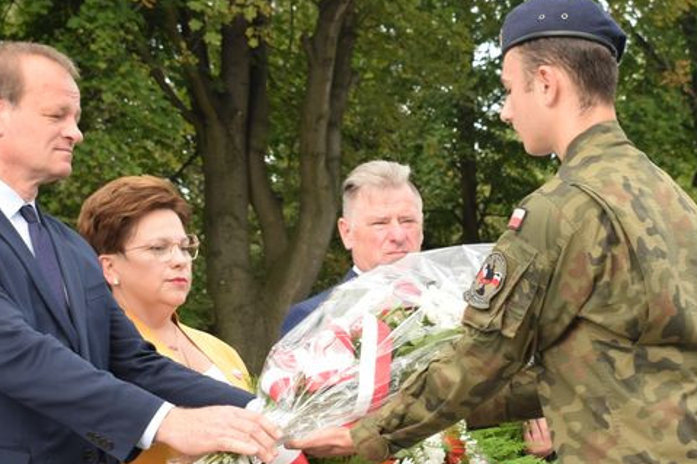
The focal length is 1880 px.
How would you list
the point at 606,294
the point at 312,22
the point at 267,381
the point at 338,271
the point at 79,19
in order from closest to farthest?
the point at 606,294
the point at 267,381
the point at 79,19
the point at 312,22
the point at 338,271

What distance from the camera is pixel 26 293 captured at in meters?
4.29

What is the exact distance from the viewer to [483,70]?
2957 centimetres

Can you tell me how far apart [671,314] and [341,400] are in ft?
3.77

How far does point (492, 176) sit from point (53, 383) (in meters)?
26.8

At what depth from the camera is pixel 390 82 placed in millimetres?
28117

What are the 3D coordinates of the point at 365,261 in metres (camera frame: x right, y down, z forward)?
(0.05, 0.09, 5.84)

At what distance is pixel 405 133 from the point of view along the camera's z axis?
28674mm

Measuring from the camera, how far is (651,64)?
29.8 m

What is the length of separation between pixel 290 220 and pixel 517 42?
25269 millimetres

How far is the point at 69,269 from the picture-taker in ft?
14.7

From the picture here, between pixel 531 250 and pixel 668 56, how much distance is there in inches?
1049

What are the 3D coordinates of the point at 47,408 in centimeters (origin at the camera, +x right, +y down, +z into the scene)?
(-65, 38, 408)

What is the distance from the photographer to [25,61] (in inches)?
170

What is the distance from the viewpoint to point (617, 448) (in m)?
3.74

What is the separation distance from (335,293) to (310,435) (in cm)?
72

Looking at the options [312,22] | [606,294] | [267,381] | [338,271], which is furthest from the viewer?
[338,271]

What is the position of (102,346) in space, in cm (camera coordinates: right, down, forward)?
(-60, 28, 463)

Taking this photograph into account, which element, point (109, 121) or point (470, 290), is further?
point (109, 121)

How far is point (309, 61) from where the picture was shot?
2257 centimetres

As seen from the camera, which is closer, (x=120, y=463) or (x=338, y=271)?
(x=120, y=463)

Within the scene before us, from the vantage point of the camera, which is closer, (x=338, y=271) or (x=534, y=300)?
(x=534, y=300)

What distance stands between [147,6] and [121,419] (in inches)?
672
